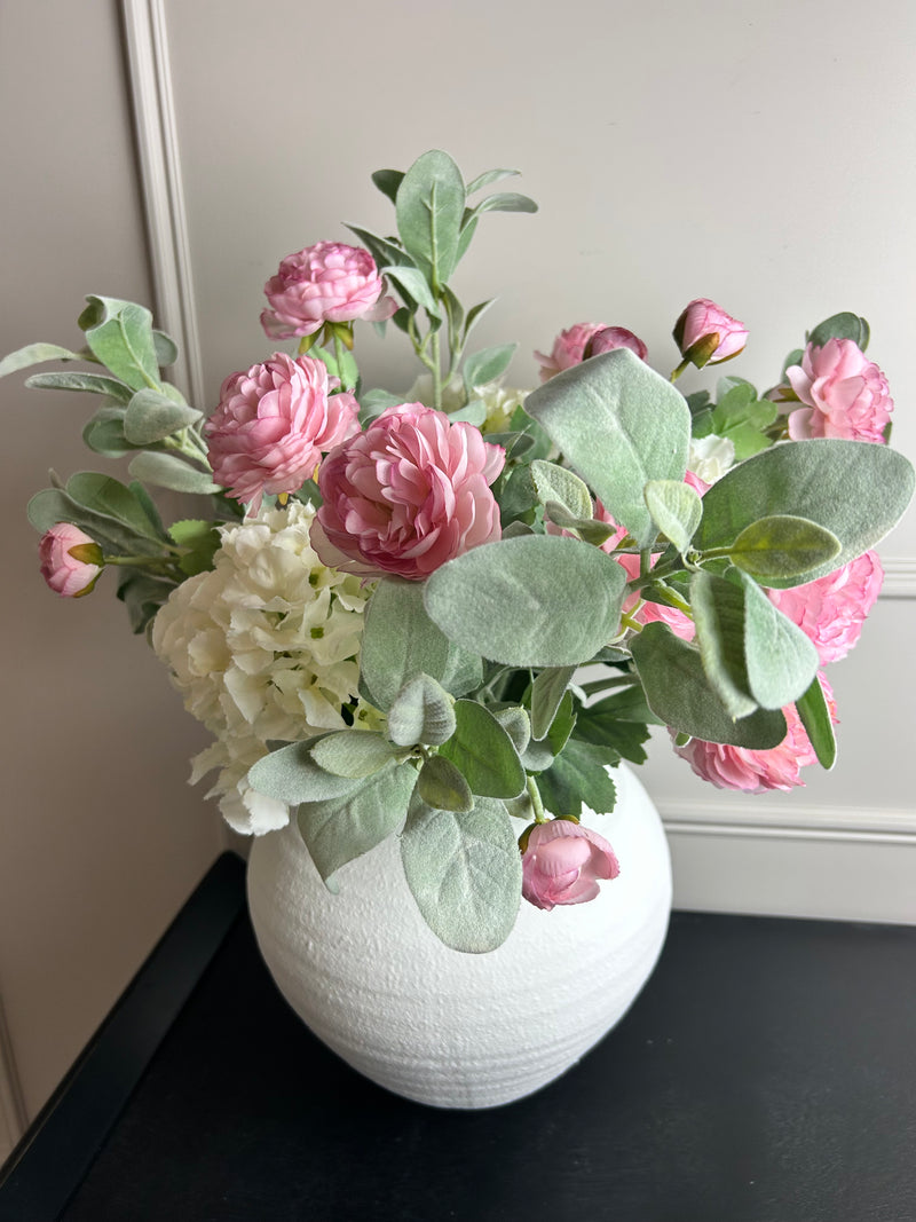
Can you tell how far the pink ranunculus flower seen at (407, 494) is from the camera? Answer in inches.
Its depth is about 19.1 in.
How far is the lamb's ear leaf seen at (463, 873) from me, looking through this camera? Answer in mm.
The depth is 528 mm.
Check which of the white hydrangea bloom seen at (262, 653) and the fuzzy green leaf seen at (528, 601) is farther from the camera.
Farther: the white hydrangea bloom
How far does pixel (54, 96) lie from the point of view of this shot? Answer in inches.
Pixel (54, 96) sits about 34.4 in away.
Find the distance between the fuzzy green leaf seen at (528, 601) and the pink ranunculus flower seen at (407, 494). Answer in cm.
They're about 8.1 cm apart.
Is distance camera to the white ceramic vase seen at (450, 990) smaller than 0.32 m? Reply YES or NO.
NO
